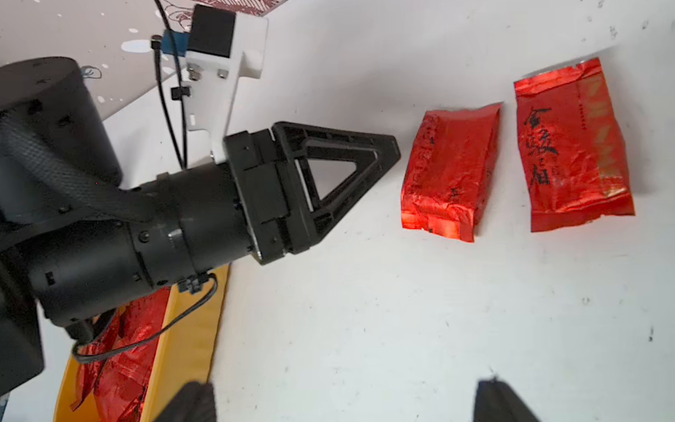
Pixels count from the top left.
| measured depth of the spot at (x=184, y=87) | 26.6 cm |
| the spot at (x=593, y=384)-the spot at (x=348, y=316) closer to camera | the spot at (x=593, y=384) |
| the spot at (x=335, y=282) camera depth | 37.2 cm |
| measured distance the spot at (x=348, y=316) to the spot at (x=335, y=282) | 2.9 cm |
